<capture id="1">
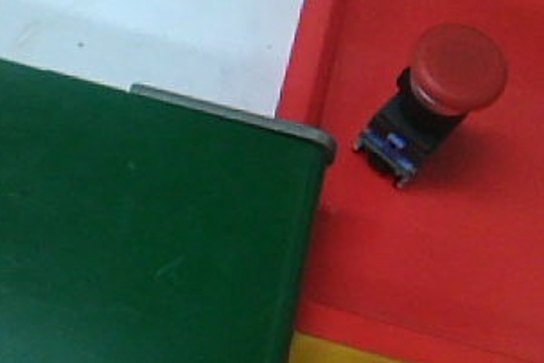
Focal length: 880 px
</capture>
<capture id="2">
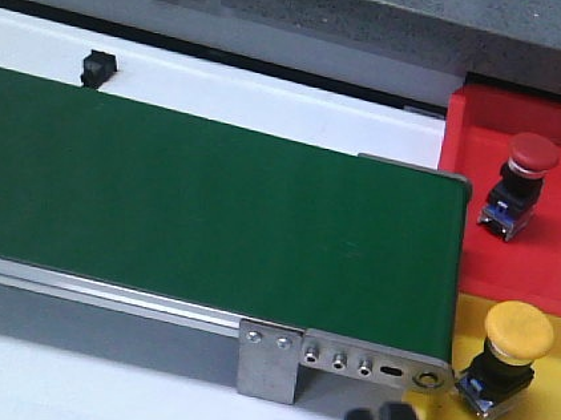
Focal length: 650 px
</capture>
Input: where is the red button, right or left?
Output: Right
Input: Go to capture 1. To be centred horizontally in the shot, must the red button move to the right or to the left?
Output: Left
